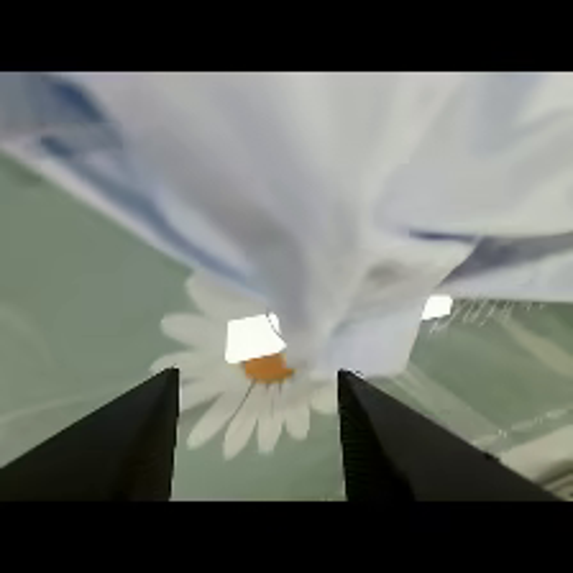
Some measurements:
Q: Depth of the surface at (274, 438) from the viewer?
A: 306 mm
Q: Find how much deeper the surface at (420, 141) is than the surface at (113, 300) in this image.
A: 39 mm
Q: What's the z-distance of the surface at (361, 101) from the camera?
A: 246 mm
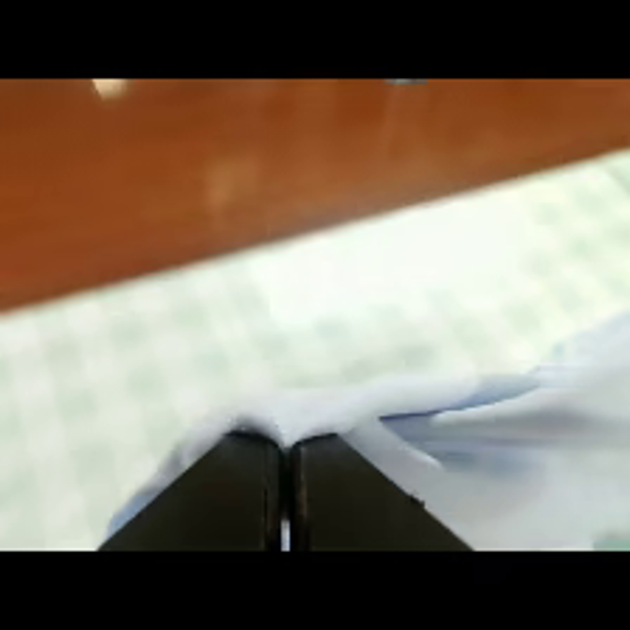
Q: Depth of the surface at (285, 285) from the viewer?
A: 868 mm
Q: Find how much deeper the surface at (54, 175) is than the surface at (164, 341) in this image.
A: 171 mm
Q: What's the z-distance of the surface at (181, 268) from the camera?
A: 872 mm
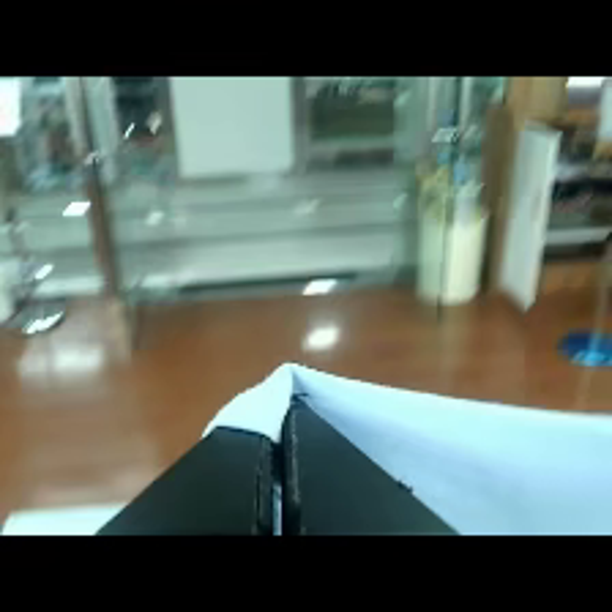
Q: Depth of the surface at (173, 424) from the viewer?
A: 1627 mm
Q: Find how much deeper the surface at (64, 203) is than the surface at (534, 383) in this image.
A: 344 mm
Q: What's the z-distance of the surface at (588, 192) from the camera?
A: 2126 mm
